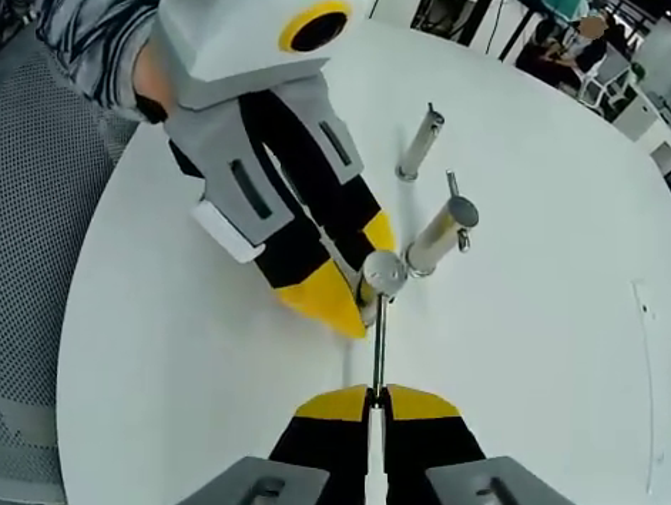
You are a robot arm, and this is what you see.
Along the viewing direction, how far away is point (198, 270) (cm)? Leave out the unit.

17.4

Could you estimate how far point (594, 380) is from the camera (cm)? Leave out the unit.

17.6

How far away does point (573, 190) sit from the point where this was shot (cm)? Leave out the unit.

28.1

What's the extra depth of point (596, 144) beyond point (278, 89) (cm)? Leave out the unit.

24.8

